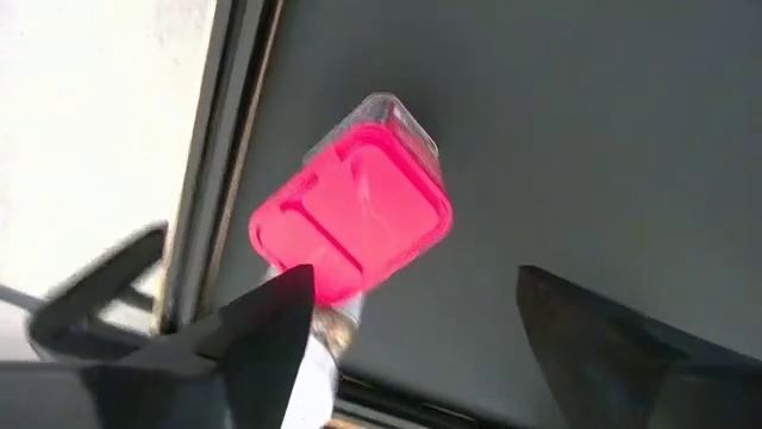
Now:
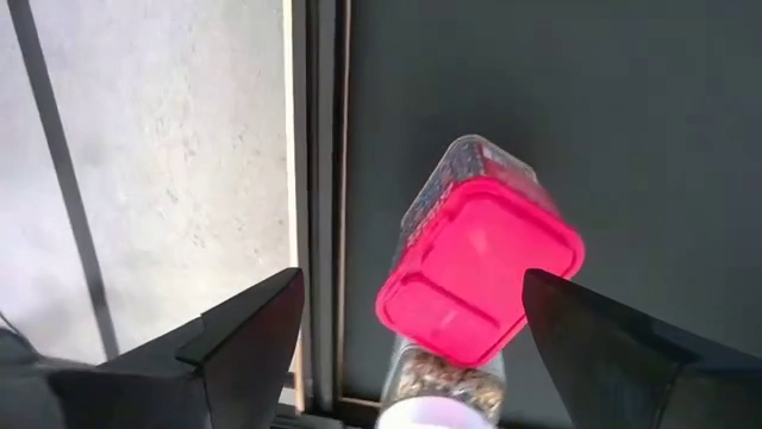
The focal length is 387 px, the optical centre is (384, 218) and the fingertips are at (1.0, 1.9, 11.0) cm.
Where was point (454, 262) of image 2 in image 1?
[334, 200]
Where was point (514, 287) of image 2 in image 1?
[386, 238]
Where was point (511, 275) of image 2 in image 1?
[384, 226]
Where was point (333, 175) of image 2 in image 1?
[245, 88]
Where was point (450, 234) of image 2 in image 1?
[336, 172]
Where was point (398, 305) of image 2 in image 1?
[271, 230]
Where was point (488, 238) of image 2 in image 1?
[370, 186]
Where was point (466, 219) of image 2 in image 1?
[354, 162]
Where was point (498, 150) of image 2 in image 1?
[408, 115]
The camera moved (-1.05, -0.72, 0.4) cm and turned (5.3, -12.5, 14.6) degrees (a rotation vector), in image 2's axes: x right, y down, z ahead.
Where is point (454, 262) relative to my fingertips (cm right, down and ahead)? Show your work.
In image 1: (334, 200)
Lens distortion: small
With the camera's turn undone = (334, 200) rotated by (-5.3, 12.5, -14.6) degrees = (420, 238)
Disparity in x = 420 - 454 = -34 px
Pixels from centre = 420 - 384 = 36 px
Depth = (focal length * move right - pixels from centre * move ahead) / disparity = (387 * (-1.05) - 36 * 0.4) / (-34) = (-406.35 - 14.4) / (-34) = -420.75 / (-34) = 12.4 cm
Right of the camera = (x - centre x) * depth / focal length = (454 - 384) * 12.4 / 387 = 2.2 cm
Down from the camera = (y - centre y) * depth / focal length = (262 - 218) * 12.4 / 387 = 1.4 cm
From the fingertips = (right, down, depth) - fingertips = (2.2, 1.4, 12.4) - (1.0, 1.9, 11.0) = (1.2, -0.5, 1.4) cm
Would closing now pinch that exact spot? no
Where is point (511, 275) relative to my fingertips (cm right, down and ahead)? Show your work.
In image 1: (384, 226)
Lens distortion: small
With the camera's turn undone = (384, 226) rotated by (-5.3, 12.5, -14.6) degrees = (476, 251)
Disparity in x = 476 - 511 = -35 px
Pixels from centre = 476 - 384 = 92 px
Depth = (focal length * move right - pixels from centre * move ahead) / disparity = (387 * (-1.05) - 92 * 0.4) / (-35) = (-406.35 - 36.8) / (-35) = -443.15 / (-35) = 12.7 cm
Right of the camera = (x - centre x) * depth / focal length = (511 - 384) * 12.7 / 387 = 4.2 cm
Down from the camera = (y - centre y) * depth / focal length = (275 - 218) * 12.7 / 387 = 1.9 cm
From the fingertips = (right, down, depth) - fingertips = (4.2, 1.9, 12.7) - (1.0, 1.9, 11.0) = (3.2, 0.0, 1.7) cm
Would closing now pinch that exact spot? no
